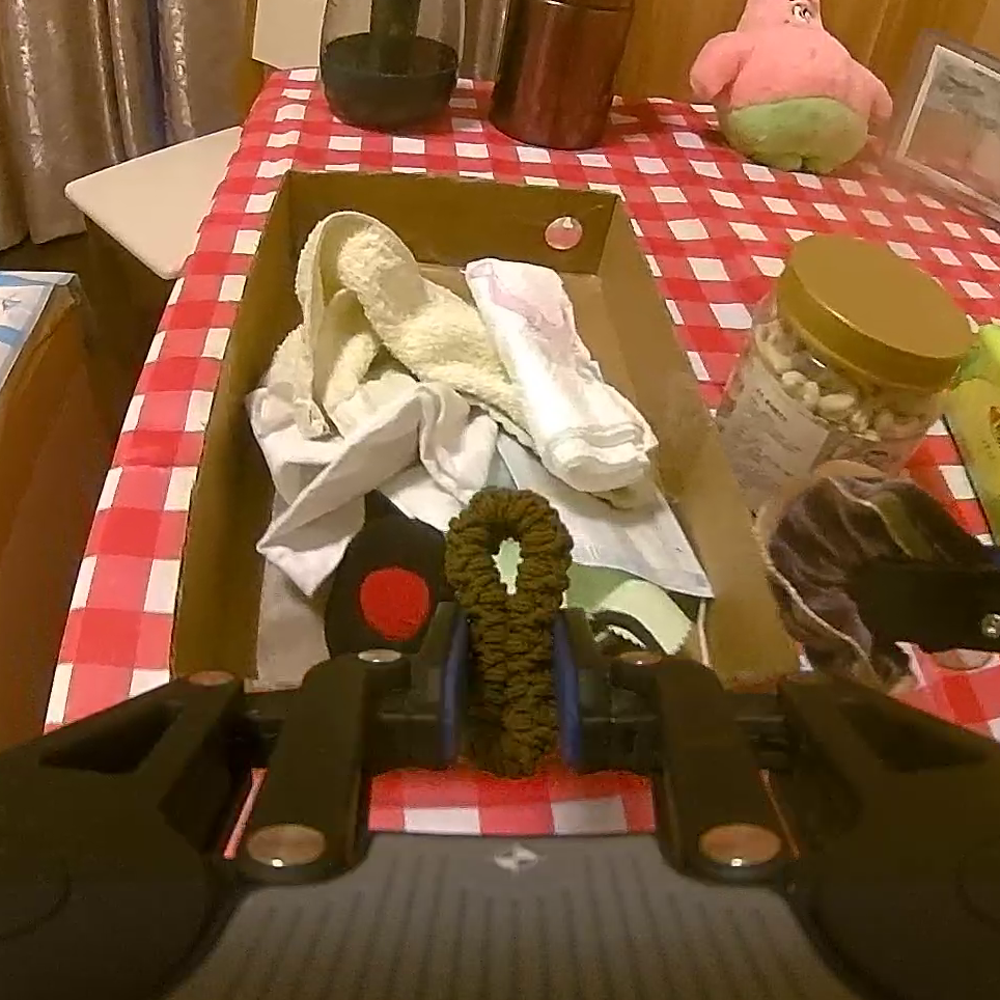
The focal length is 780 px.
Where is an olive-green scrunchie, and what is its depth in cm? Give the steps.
Position in the image: (508, 599)
Edge pixels: (493, 772), (512, 490)
Size in pixels = sqrt((512 - 493)**2 + (772 - 490)**2) = 283 px
True size ~ 6.1 cm
Depth = focal length * true size / size in pixels = 780 * 6.1 / 283 = 16.8 cm
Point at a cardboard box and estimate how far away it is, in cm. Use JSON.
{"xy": [223, 401], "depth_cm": 29.9}
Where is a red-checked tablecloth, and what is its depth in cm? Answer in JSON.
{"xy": [742, 215], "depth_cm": 61.4}
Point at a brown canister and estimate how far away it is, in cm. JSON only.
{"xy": [565, 49], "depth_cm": 60.2}
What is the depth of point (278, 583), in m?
0.30
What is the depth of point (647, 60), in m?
0.75
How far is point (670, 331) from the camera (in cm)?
38.5
